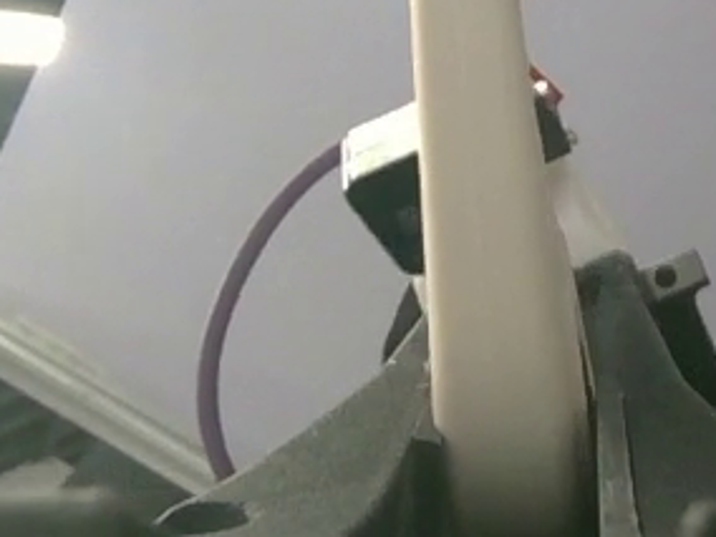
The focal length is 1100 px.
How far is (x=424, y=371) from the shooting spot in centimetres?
11.0

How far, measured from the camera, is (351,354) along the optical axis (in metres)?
0.91

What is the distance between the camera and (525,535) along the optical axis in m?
0.10

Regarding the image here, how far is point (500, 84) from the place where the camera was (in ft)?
0.37

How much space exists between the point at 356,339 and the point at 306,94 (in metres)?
0.20

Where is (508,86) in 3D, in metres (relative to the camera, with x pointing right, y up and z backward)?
(0.016, 0.019, -0.113)

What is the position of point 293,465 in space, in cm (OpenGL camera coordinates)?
(-0.4, -1.5, -9.0)

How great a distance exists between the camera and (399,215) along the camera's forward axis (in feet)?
0.96

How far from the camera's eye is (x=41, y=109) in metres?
0.97

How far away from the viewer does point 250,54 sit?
2.905 feet

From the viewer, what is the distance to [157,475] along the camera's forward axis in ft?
3.38

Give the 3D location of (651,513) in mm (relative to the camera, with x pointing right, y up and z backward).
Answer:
(20, -17, -74)

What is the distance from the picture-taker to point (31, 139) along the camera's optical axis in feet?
3.21
